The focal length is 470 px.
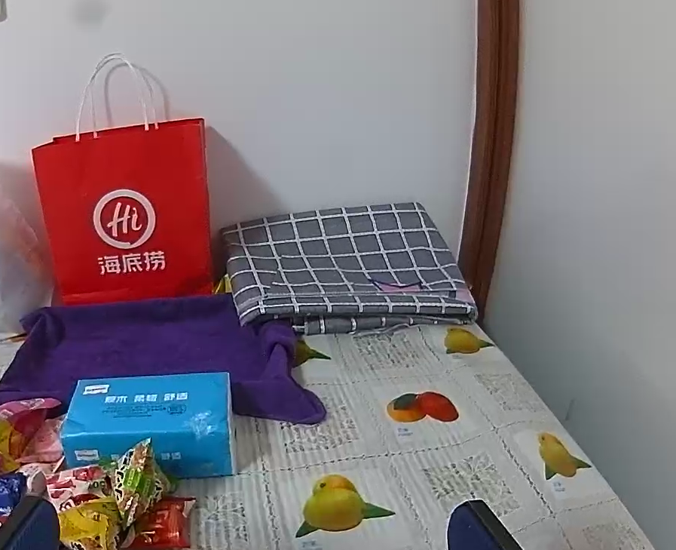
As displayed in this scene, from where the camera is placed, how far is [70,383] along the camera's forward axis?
47.3 centimetres

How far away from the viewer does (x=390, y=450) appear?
42.9 centimetres

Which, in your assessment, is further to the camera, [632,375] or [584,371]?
[584,371]

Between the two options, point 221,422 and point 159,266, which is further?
point 159,266

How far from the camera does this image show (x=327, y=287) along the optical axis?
2.076 feet

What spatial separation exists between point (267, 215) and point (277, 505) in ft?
1.627

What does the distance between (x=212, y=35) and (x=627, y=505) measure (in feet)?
2.876

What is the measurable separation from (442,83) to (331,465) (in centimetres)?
62.9

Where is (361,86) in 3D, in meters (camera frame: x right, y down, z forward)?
(0.047, -0.303, 0.703)

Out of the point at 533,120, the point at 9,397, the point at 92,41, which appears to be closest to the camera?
the point at 9,397

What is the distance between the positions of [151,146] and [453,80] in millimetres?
500

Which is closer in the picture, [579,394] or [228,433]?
[228,433]

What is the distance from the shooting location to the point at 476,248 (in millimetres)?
839

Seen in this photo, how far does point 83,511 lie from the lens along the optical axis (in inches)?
10.30

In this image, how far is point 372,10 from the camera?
653 millimetres

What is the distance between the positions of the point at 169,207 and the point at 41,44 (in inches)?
13.37

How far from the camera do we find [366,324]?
24.56 inches

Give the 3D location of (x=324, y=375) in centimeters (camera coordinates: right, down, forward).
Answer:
(-1.5, 11.7, 53.7)

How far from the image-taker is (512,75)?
2.284 ft

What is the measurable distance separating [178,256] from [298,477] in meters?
0.359

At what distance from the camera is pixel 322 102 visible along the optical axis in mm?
699

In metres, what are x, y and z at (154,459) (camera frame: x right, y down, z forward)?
(-0.158, 0.159, 0.358)

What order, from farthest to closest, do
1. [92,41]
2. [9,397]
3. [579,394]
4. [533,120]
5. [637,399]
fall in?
[533,120] → [579,394] → [92,41] → [637,399] → [9,397]
